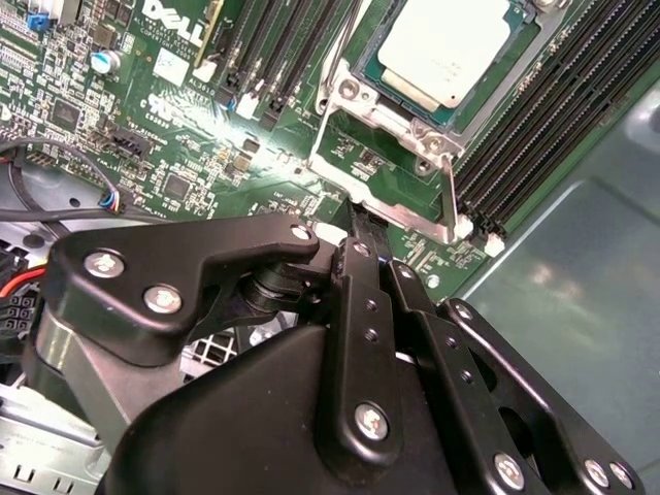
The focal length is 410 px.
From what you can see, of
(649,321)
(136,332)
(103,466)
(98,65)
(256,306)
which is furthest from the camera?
(103,466)

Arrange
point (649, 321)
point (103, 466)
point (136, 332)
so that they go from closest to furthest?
point (136, 332) < point (649, 321) < point (103, 466)

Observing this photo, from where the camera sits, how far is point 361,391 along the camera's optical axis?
0.224ft

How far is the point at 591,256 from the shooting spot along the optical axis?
16.8cm

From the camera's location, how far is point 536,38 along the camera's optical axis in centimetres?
16.8

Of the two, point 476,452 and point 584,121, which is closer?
point 476,452

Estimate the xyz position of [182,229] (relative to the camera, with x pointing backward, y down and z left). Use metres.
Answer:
(-0.091, -0.004, 0.033)

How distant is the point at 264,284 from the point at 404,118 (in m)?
0.11

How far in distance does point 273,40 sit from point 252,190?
0.07 metres

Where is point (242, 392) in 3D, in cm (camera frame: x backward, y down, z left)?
(-6.5, 2.3, 1.4)

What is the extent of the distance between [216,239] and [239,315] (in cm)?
2.4

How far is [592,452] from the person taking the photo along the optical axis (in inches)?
3.37

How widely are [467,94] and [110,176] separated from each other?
176mm

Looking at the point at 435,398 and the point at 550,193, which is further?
the point at 550,193

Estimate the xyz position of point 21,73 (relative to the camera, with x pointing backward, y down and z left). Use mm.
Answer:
(-180, -77, 137)

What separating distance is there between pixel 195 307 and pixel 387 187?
148mm

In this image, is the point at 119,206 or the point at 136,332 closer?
the point at 136,332

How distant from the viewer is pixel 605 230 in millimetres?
168

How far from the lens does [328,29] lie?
0.17 m

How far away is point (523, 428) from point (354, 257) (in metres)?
0.06

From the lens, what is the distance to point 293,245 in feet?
0.35

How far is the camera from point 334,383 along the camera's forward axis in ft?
0.23

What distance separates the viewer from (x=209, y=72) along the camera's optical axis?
6.32 inches
